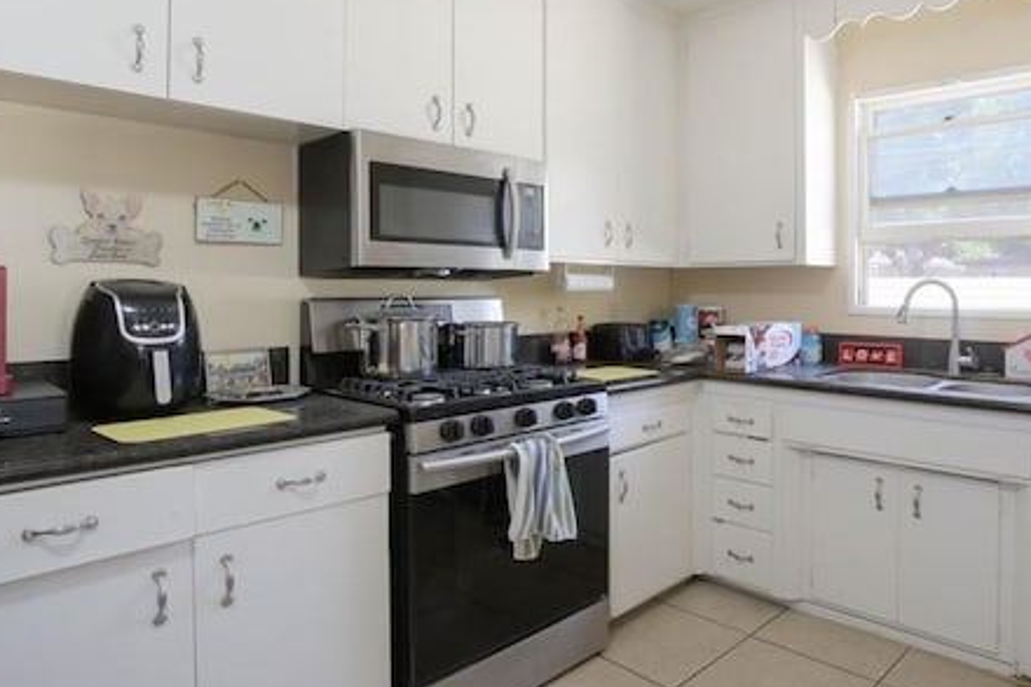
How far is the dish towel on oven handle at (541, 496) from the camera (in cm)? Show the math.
Edge pixels: (521, 438), (537, 556)
True span ~ 33.5 cm
Span in pixels = sqrt((537 - 521)**2 + (556 - 438)**2) = 119 px
Focal length ~ 730 px
Distance from the camera = focal length * true span / span in pixels = 730 * 33.5 / 119 = 205.5 cm
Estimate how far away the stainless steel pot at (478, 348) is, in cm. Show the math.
Edge pixels: (439, 346), (516, 343)
True span ~ 27.7 cm
Span in pixels = sqrt((516 - 439)**2 + (346 - 343)**2) = 77 px
Distance from the camera = focal length * true span / span in pixels = 730 * 27.7 / 77 = 262.6 cm
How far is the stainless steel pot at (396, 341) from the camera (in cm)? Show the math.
Edge pixels: (345, 335), (438, 335)
True span ~ 30.0 cm
Span in pixels = 438 - 345 = 93 px
Distance from the camera = focal length * true span / span in pixels = 730 * 30.0 / 93 = 235.5 cm
